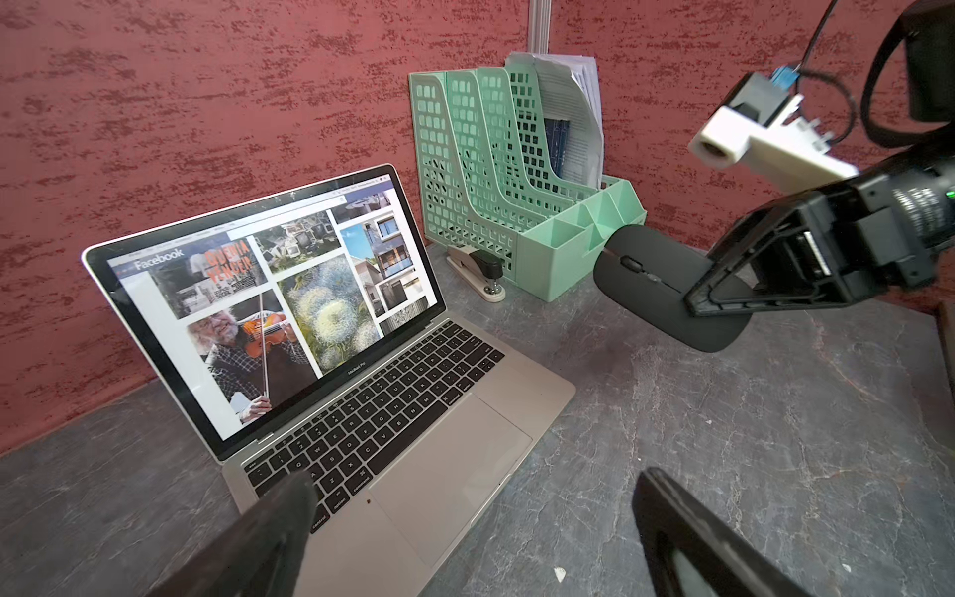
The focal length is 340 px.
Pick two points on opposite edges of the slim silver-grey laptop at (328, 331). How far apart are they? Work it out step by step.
Physical size: about 35.5 cm
Edge pixels: (244, 203), (463, 534)
Size in the image = sqrt((463 - 244)^2 + (534 - 203)^2) = 397 px
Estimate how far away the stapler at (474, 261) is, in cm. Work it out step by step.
Physical size: about 11.4 cm
Edge pixels: (457, 244), (505, 292)
Size in the image = sqrt((505 - 457)^2 + (292 - 244)^2) = 68 px
Distance from the camera = focal length * physical size / size in the image = 340 * 11.4 / 68 = 57.0 cm
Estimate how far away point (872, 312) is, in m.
0.481
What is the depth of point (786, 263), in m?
0.218
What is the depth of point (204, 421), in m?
0.315
